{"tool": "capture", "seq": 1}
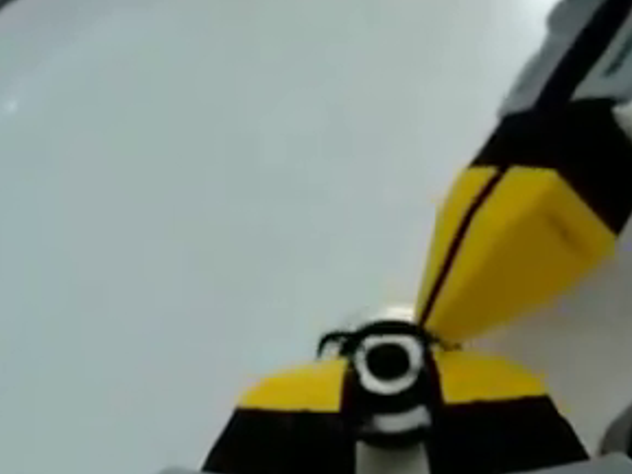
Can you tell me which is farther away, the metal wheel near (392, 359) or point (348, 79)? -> Point (348, 79).
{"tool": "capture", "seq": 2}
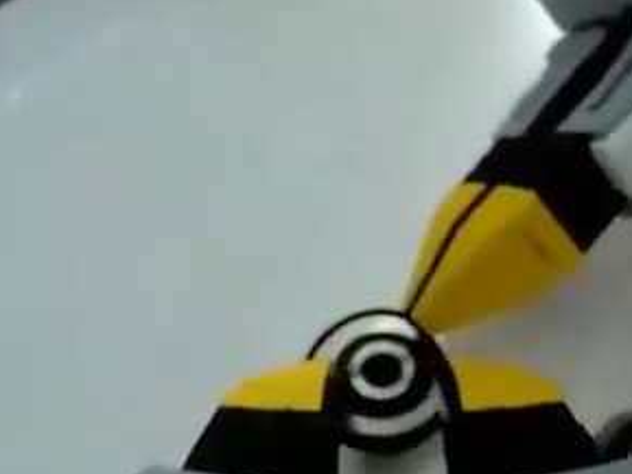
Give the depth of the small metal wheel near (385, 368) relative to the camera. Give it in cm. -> 13.4 cm.
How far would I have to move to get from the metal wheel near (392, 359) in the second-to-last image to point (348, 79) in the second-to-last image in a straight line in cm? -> 18.0 cm.
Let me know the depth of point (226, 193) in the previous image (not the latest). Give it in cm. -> 22.3 cm.
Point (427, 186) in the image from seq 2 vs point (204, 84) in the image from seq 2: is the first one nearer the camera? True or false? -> True.
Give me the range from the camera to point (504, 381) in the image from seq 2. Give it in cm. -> 9.3 cm.
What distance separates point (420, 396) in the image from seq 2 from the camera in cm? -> 12.8 cm.
